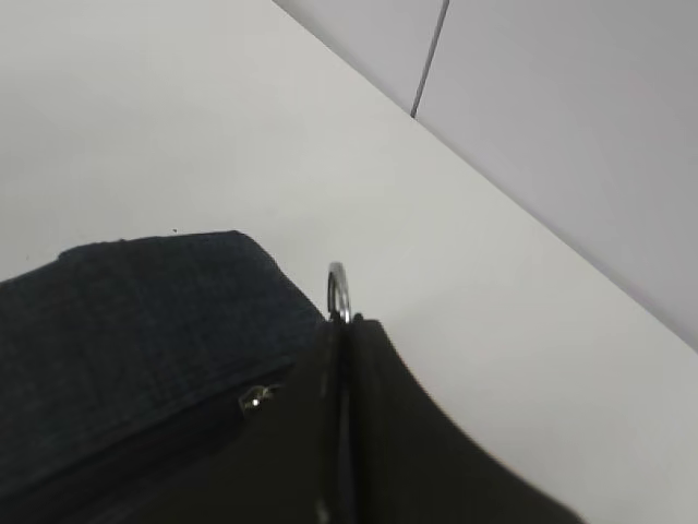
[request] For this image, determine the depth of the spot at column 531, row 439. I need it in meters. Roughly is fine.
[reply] 0.32 m
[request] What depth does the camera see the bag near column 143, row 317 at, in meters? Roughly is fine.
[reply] 0.13 m
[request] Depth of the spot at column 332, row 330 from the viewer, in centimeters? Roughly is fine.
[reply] 11 cm
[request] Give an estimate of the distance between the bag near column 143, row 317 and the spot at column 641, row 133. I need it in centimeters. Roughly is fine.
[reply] 34 cm
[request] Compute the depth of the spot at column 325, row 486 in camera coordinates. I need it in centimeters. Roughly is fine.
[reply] 6 cm
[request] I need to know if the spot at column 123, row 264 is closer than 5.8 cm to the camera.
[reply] no
